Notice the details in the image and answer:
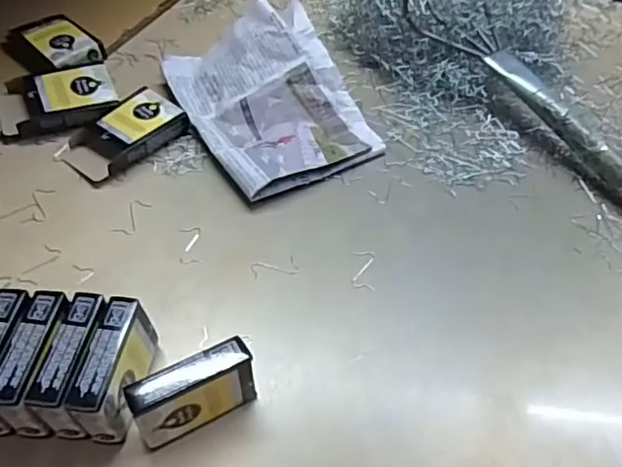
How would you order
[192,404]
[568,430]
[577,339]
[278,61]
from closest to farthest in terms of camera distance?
1. [192,404]
2. [568,430]
3. [577,339]
4. [278,61]

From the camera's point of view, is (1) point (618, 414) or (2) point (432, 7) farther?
(2) point (432, 7)

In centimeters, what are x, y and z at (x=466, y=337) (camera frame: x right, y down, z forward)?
(11.3, 7.6, 40.8)

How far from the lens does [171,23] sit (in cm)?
63.4

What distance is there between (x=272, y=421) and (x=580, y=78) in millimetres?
488

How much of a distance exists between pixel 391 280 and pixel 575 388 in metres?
0.15

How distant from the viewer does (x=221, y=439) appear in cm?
35.9

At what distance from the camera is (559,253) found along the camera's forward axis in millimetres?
459

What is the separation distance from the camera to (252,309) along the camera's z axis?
0.42 metres

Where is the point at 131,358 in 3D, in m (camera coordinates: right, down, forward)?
(-0.109, 0.077, 0.349)

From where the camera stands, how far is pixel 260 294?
0.43 m

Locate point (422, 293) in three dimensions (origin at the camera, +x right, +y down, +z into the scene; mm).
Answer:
(85, 46, 429)

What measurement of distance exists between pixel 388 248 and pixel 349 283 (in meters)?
0.05

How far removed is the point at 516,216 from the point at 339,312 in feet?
0.60

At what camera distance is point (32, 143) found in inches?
20.14

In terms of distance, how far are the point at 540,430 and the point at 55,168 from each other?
16.99 inches

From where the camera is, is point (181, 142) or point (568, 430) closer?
point (568, 430)

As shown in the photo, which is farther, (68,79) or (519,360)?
(68,79)

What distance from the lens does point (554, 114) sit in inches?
20.33

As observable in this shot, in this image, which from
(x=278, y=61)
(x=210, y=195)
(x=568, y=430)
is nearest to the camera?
(x=568, y=430)

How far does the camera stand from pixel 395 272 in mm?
439

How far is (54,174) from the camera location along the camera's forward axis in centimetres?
49.0
